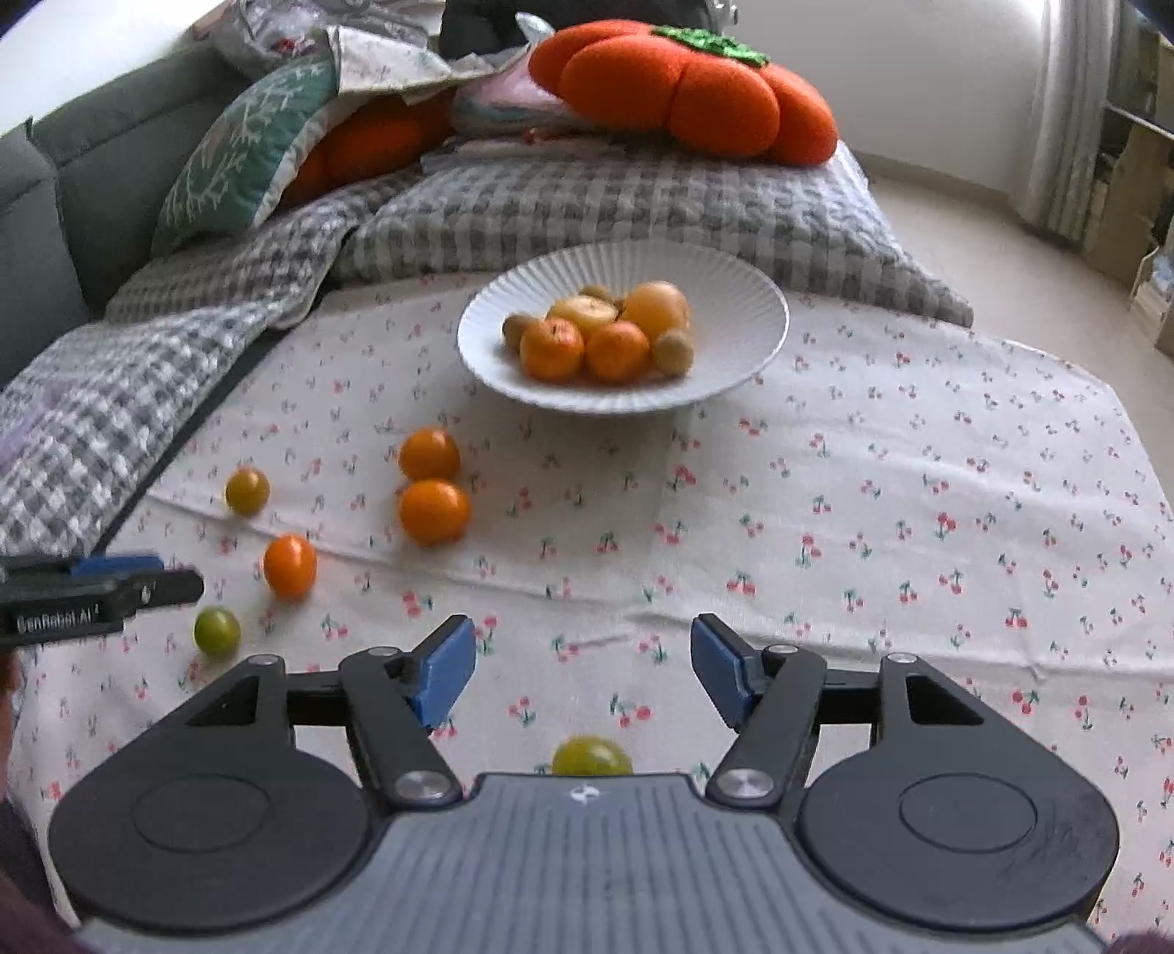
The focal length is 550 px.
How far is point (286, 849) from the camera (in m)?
0.04
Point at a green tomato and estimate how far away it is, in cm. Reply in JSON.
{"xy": [580, 756], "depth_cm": 18.0}
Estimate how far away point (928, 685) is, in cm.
7.4
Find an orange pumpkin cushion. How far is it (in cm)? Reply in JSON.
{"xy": [703, 87], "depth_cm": 40.9}
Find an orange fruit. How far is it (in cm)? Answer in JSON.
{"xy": [434, 508], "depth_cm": 26.9}
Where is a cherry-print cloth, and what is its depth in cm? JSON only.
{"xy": [939, 492], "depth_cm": 26.7}
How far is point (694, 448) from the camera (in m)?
0.30
